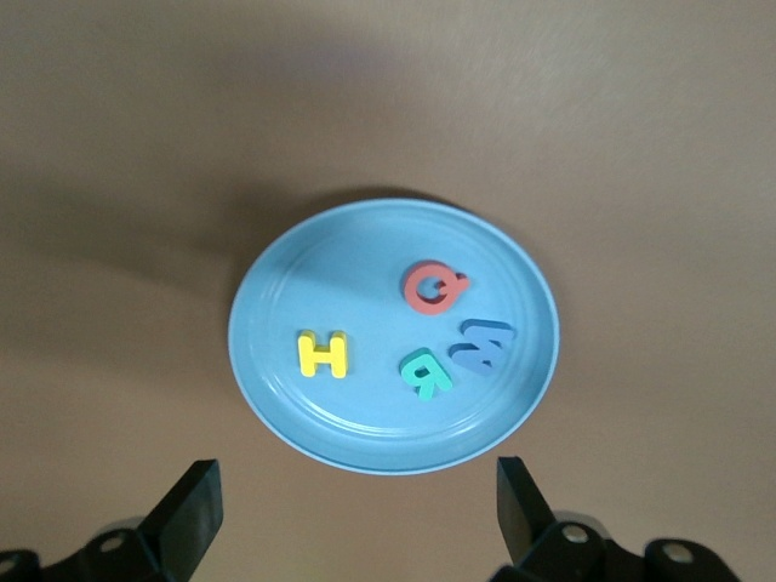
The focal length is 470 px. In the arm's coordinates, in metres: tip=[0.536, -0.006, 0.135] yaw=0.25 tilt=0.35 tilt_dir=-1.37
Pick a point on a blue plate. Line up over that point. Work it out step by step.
Blue plate: pixel (330, 278)
Where the gripper would land: (374, 290)
Error right in the picture ~ -0.025 m
Error up in the picture ~ 0.010 m
Picture right, in the arm's axes = (cos(yaw), sin(yaw)) = (cos(0.25), sin(0.25)) = (0.969, 0.247)
Picture up, in the arm's axes = (-sin(yaw), cos(yaw)) = (-0.247, 0.969)
Move = error right * picture right + error up * picture up = -0.025 * (0.969, 0.247) + 0.010 * (-0.247, 0.969) = (-0.027, 0.004) m
Target = tip + move = (0.536, -0.006) + (-0.027, 0.004) = (0.509, -0.002) m
Distance to move = sqrt((-0.027)**2 + 0.004**2) = 0.027 m
Lined up already (within 0.02 m)? 0.027 >= 0.02, so no
